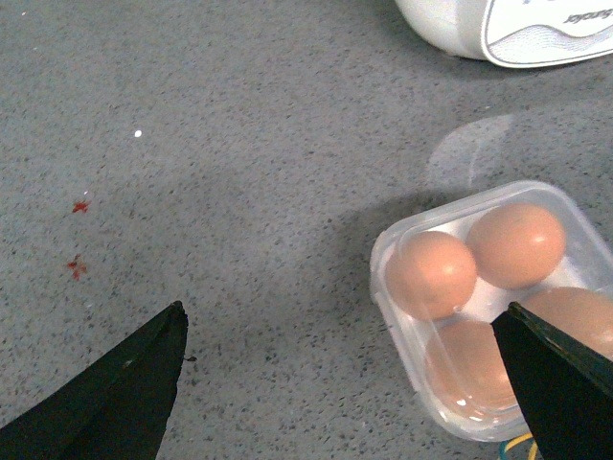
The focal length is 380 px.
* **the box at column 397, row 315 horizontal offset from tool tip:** Right by 3 cm
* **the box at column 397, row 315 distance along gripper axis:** 6 cm
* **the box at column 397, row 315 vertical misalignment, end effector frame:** Down by 5 cm
